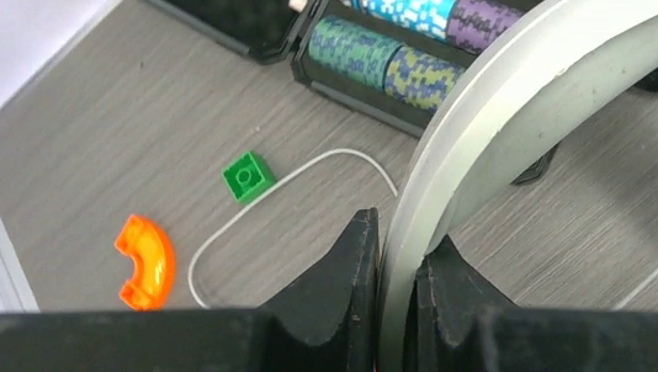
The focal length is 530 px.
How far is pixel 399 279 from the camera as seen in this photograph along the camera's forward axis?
104 millimetres

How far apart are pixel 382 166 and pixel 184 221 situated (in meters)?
0.193

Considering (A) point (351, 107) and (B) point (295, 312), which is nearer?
(B) point (295, 312)

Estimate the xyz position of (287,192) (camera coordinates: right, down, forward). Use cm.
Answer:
(-3.3, 0.5, 46.5)

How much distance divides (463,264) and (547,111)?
45 millimetres

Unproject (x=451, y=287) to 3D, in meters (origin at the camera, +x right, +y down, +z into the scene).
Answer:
(0.021, 0.017, 0.089)

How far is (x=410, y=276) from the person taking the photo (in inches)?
4.07

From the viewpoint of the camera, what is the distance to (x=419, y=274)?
10.0 centimetres

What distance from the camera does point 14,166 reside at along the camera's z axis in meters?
0.608

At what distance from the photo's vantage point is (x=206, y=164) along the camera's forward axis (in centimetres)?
50.5

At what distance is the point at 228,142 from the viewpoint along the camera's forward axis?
0.499 m

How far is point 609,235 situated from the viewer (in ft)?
1.158

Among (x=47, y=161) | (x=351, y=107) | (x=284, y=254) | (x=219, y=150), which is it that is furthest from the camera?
(x=47, y=161)

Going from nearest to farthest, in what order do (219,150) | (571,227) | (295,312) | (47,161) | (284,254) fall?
(295,312) → (571,227) → (284,254) → (219,150) → (47,161)

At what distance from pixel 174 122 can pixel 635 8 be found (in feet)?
1.584

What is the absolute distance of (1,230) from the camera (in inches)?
23.60

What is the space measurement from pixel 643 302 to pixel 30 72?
25.30 inches

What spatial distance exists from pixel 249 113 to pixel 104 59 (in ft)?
0.634

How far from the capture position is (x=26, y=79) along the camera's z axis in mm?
628

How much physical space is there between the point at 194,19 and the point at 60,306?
0.316m

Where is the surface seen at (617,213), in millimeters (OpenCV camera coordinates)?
(204, 20, 352)

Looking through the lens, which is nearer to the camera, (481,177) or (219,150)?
(481,177)

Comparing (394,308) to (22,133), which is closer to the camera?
(394,308)
